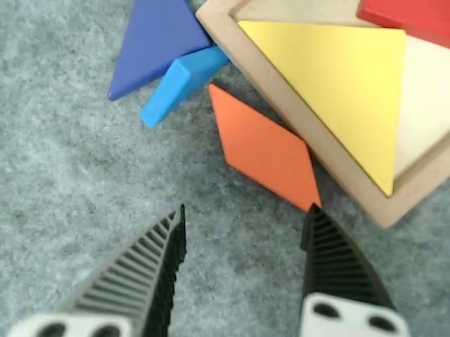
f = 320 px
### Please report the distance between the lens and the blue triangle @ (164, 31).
~5.3 in

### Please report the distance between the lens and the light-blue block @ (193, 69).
~4.8 in

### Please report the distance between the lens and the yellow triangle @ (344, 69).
~5.2 in

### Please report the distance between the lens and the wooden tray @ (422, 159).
~5.3 in

